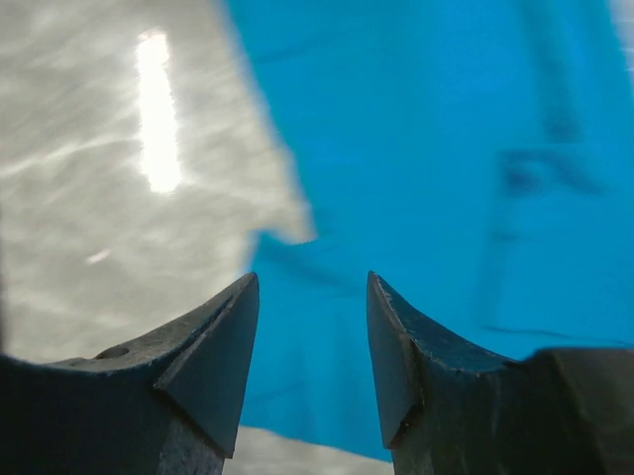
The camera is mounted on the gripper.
[INFO] measured distance the spot at pixel 317,32 to the spot at pixel 552,110 (metres): 0.22
[INFO] range the spot at pixel 18,208 to the spot at pixel 163,311 (metres): 0.14
[INFO] point-to-point distance the spot at pixel 71,47–the spot at pixel 294,135 (metres): 0.19
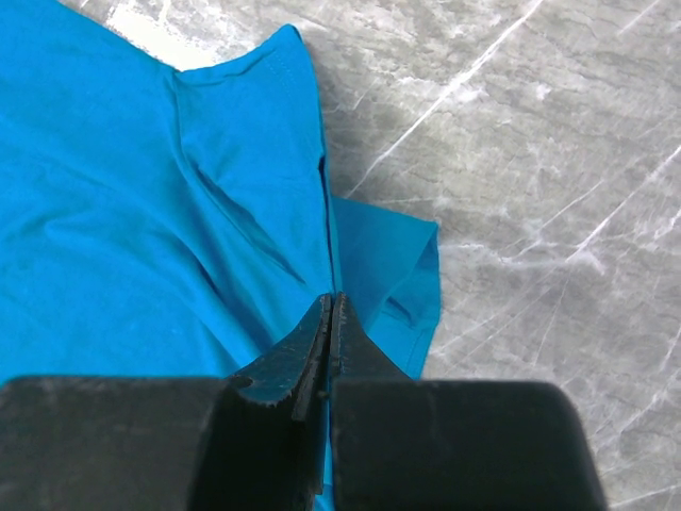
[INFO] measured distance the spot at pixel 428,56 to the spot at pixel 365,294 (metres): 0.14
[INFO] range the spot at pixel 169,69 to the spot at pixel 343,149 (metres): 0.11
[INFO] point-to-point distance the spot at pixel 136,294–the spot at pixel 459,358 (metres): 0.20
